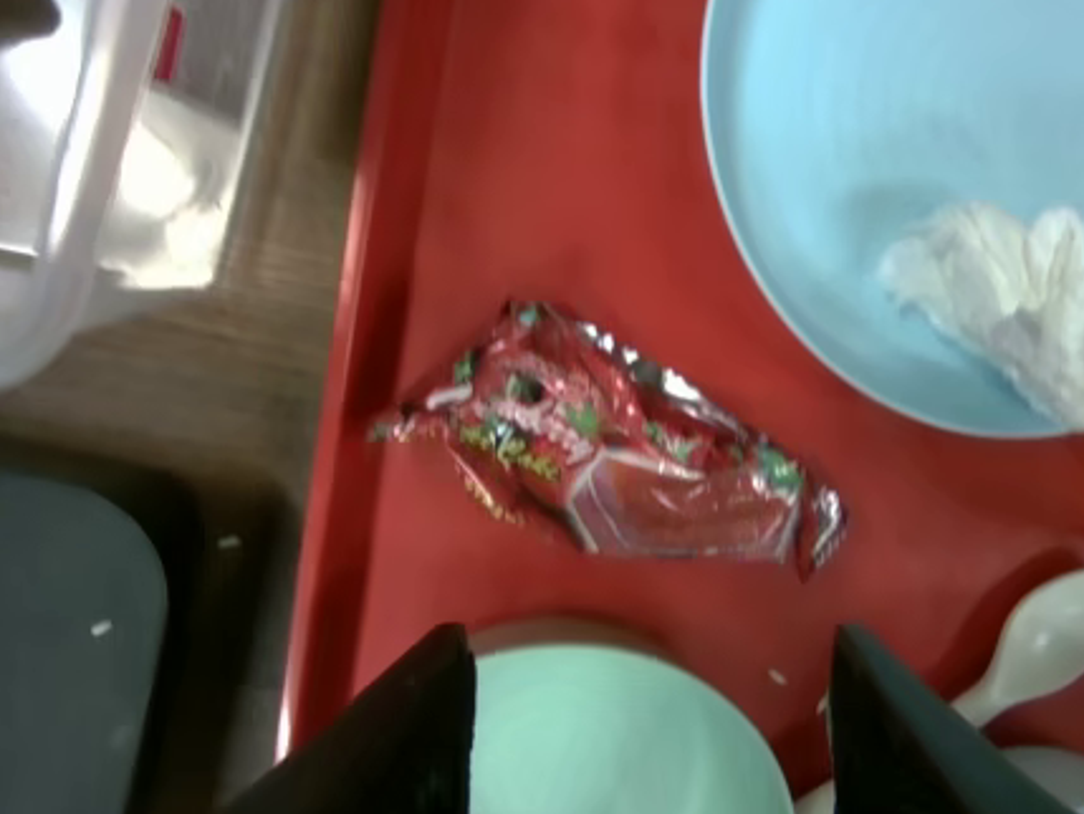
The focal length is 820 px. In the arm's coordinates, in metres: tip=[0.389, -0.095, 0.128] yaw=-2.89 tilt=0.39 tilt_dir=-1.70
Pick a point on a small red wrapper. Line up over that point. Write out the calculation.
Small red wrapper: at (602, 458)
Spot straight below the gripper: (585, 465)
Offset right in the picture ≈ 0.005 m
Offset up in the picture ≈ 0.002 m
Picture right, in the arm's axes = (cos(yaw), sin(yaw)) = (cos(-2.89), sin(-2.89)) = (-0.969, -0.249)
Picture up, in the arm's axes = (-sin(yaw), cos(yaw)) = (0.249, -0.969)
Move = offset right × picture right + offset up × picture up = 0.005 × (-0.969, -0.249) + 0.002 × (0.249, -0.969) = (-0.004, -0.003) m
New position = tip + move = (0.389, -0.095) + (-0.004, -0.003) = (0.385, -0.098) m
Length of the move = √((-0.004)² + (-0.003)²) = 0.005 m
Already lined up (within 0.02 m)? 0.005 < 0.02, so yes
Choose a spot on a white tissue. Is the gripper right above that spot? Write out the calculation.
White tissue: at (1001, 281)
Spot straight below the gripper: (585, 465)
Offset right in the picture ≈ 0.103 m
Offset up in the picture ≈ 0.047 m
Picture right, in the arm's axes = (cos(yaw), sin(yaw)) = (cos(-2.89), sin(-2.89)) = (-0.969, -0.249)
Picture up, in the arm's axes = (-sin(yaw), cos(yaw)) = (0.249, -0.969)
Move = offset right × picture right + offset up × picture up = 0.103 × (-0.969, -0.249) + 0.047 × (0.249, -0.969) = (-0.088, -0.071) m
New position = tip + move = (0.389, -0.095) + (-0.088, -0.071) = (0.301, -0.166) m
Length of the move = √((-0.088)² + (-0.071)²) = 0.113 m
Lined up (within 0.02 m)? 0.113 ≥ 0.02, so no
